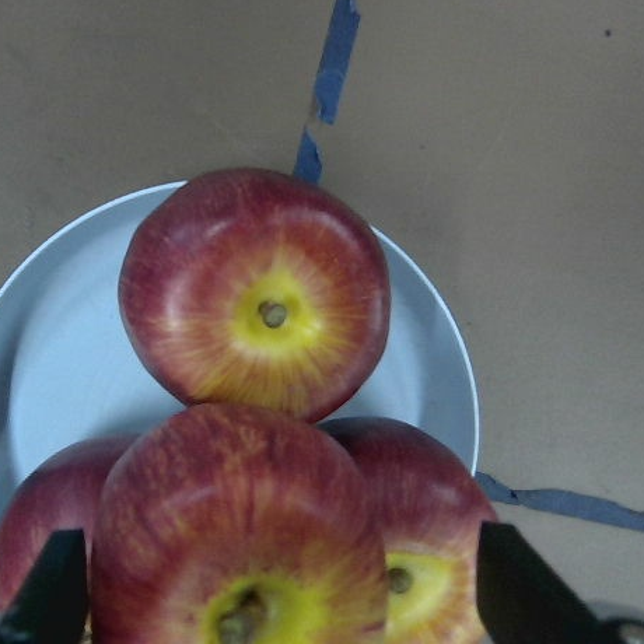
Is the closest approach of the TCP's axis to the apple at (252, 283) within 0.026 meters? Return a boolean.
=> false
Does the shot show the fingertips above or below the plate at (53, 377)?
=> below
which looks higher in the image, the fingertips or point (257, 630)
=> the fingertips
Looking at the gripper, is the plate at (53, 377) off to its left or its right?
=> left
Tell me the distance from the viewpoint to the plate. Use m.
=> 0.232 meters
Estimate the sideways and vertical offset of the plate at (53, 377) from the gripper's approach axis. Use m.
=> left: 0.075 meters, up: 0.026 meters
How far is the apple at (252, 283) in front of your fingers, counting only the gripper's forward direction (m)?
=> 0.011 meters
